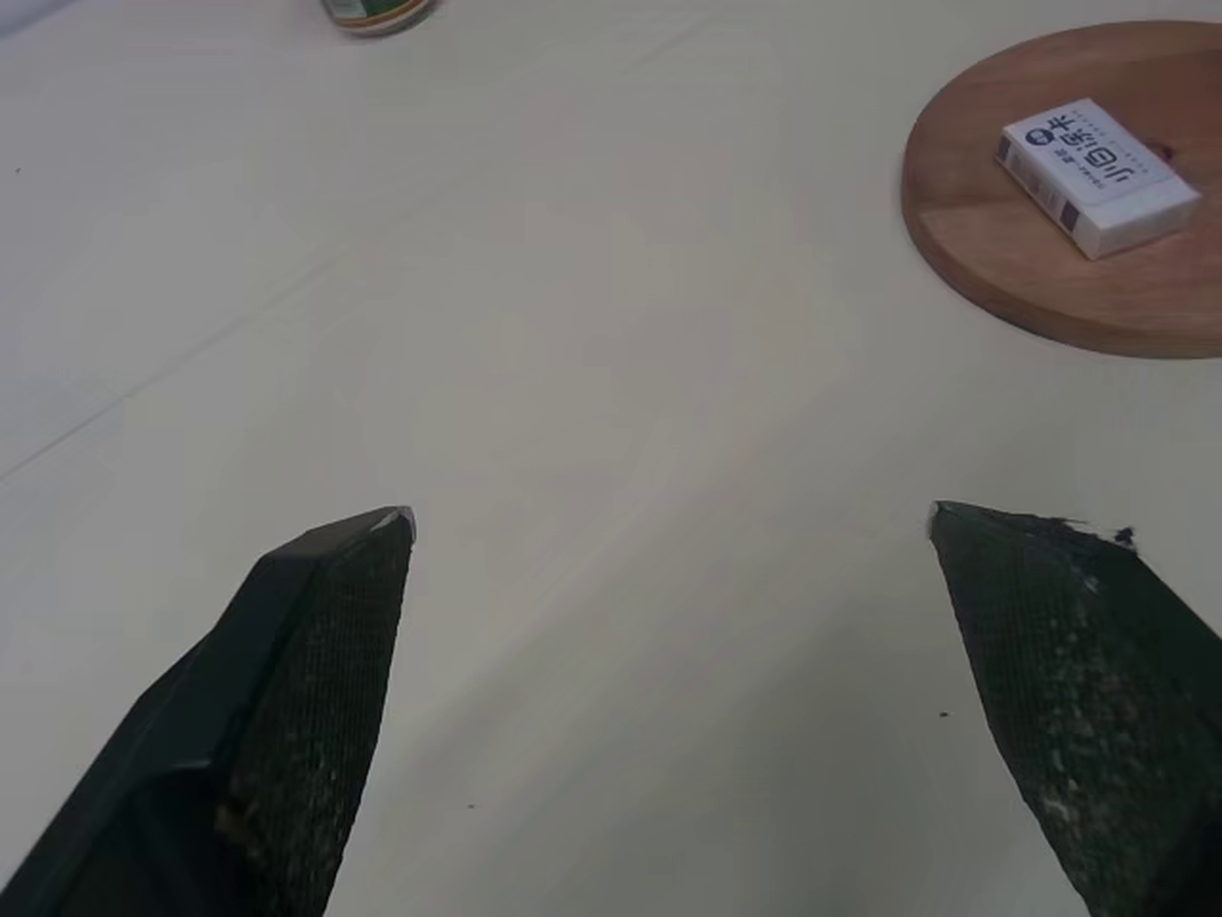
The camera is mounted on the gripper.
would the white eraser seen at (x=1104, y=190) be more than 5 centimeters across
Return a boolean.
False

How far does the white eraser seen at (x=1104, y=190) lie from the point of view of this shot? Use centimeters. Roughly is fine.
21 centimeters

What is the longest measurement of the white eraser seen at (x=1104, y=190)? Use centimeters. Roughly is fine.
5 centimeters

